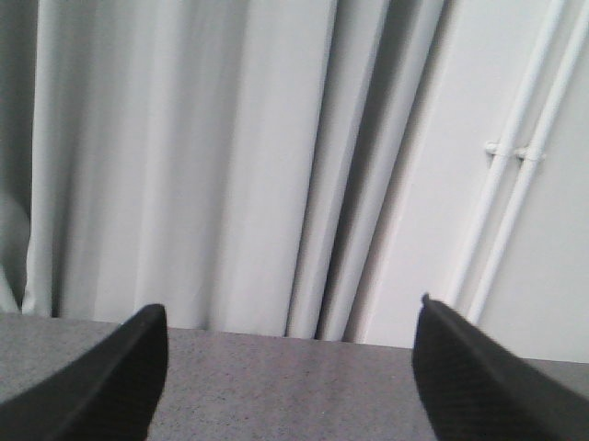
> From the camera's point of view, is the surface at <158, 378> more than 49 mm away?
yes
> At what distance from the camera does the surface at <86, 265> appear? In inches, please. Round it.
about 27 in
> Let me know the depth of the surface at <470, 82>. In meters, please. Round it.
about 0.63 m
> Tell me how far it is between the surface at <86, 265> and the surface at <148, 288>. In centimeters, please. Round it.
about 10 cm
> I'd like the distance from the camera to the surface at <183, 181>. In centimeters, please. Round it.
about 62 cm
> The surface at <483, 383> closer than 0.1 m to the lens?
yes
